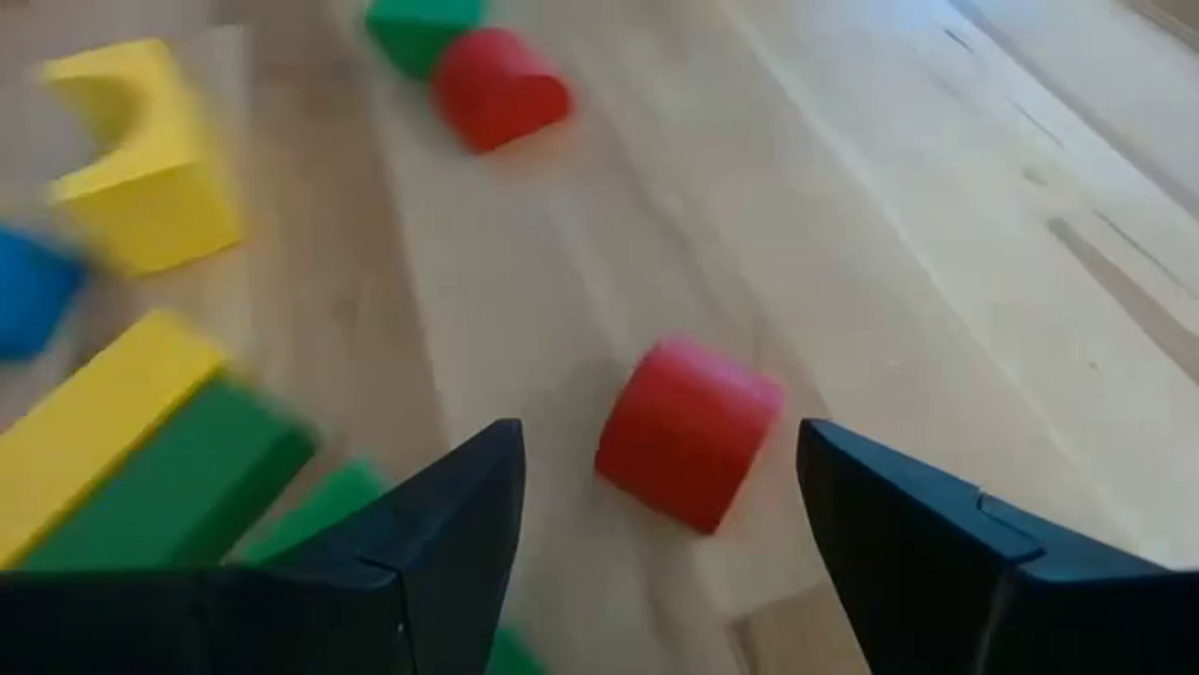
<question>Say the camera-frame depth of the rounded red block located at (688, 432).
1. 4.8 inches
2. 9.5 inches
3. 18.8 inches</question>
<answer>1.</answer>
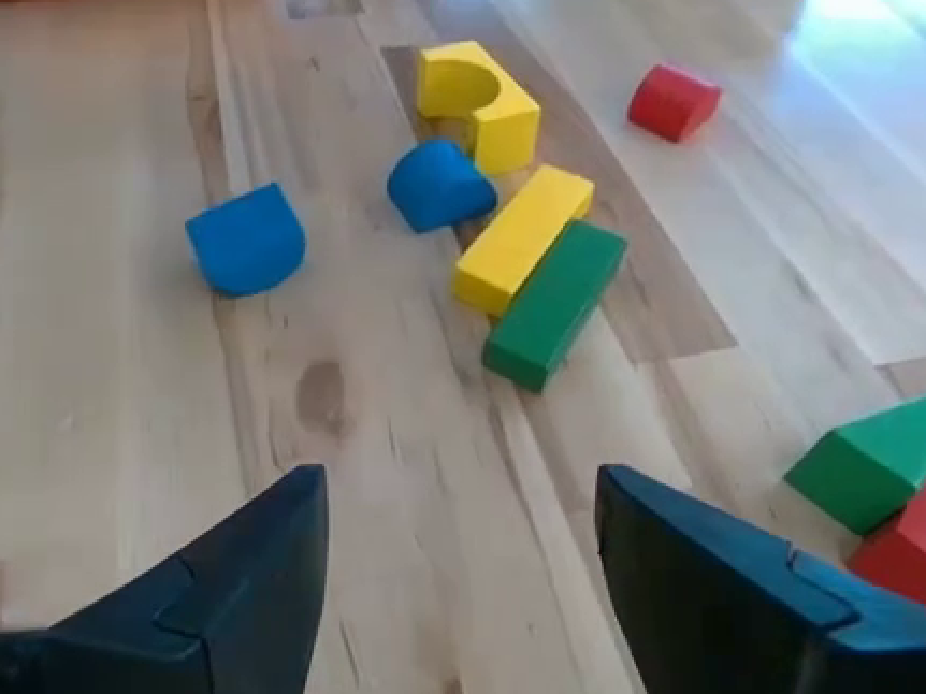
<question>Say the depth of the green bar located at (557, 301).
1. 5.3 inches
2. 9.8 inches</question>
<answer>2.</answer>
